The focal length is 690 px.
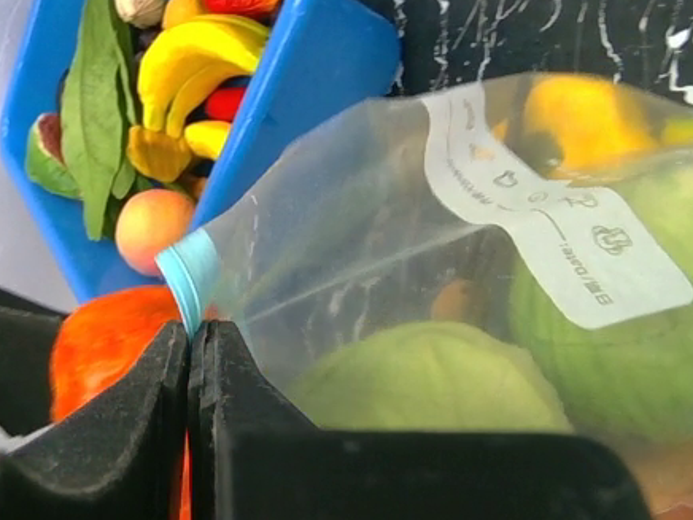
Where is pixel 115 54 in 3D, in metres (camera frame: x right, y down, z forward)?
(-0.200, -0.178, 0.571)

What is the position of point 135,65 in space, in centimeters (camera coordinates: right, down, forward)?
(-18.4, -17.0, 58.0)

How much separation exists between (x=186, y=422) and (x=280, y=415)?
0.038m

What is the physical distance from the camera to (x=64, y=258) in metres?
0.538

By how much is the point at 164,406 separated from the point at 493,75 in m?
0.366

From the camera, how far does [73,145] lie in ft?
1.841

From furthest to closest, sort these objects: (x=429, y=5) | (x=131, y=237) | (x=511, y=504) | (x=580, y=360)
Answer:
1. (x=131, y=237)
2. (x=429, y=5)
3. (x=580, y=360)
4. (x=511, y=504)

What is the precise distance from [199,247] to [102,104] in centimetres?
44.6

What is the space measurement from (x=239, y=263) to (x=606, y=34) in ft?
0.942

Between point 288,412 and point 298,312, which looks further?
point 298,312

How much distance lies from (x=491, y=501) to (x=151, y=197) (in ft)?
1.724

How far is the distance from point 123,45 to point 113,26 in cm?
2.0

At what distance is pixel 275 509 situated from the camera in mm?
33

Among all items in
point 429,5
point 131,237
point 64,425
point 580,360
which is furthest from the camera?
point 131,237

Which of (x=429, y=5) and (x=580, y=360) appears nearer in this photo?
(x=580, y=360)

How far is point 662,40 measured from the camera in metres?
0.362

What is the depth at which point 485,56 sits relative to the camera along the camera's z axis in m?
0.429

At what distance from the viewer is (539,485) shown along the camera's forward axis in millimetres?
35

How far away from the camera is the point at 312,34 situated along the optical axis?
1.226ft

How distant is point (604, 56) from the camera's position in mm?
380

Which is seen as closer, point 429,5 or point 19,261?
point 429,5

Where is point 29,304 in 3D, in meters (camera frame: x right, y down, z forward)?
(-0.107, 0.015, 0.220)

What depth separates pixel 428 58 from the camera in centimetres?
45.6
